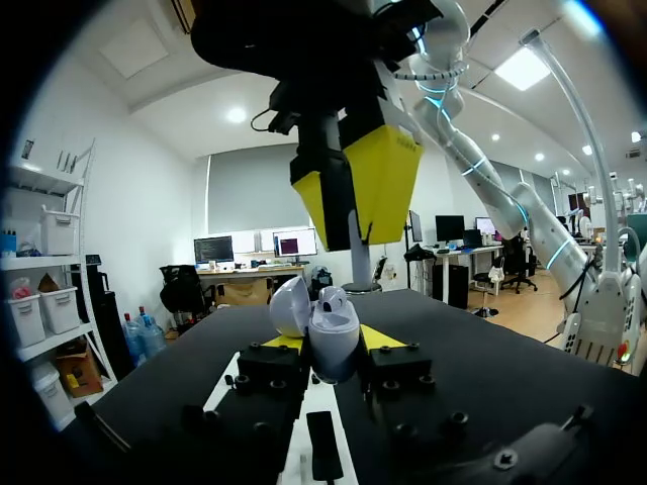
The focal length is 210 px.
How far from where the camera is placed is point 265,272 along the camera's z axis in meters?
2.219

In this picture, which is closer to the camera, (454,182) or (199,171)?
(199,171)

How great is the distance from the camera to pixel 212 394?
189 mm

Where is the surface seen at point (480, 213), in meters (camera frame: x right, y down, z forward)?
(2.625, -0.587, 3.110)

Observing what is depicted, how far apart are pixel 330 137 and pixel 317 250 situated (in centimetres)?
272.8

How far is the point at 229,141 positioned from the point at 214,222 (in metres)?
1.187

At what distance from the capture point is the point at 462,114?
193.3cm

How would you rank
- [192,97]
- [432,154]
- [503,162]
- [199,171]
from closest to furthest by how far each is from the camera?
[192,97] → [199,171] → [432,154] → [503,162]

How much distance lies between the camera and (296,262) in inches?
108.06

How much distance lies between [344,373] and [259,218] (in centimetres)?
297.2

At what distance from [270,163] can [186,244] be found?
170.1 centimetres

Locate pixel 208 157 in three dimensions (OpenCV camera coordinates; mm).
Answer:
(-1972, -1416, 2736)

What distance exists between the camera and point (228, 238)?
2.537 metres

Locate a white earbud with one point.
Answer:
(332, 301)

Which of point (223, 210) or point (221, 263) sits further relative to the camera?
point (223, 210)

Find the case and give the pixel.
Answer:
[330, 325]

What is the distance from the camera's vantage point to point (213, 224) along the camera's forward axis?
2.745 m

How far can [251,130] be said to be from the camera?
7.619ft

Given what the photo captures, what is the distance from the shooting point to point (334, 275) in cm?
289.3
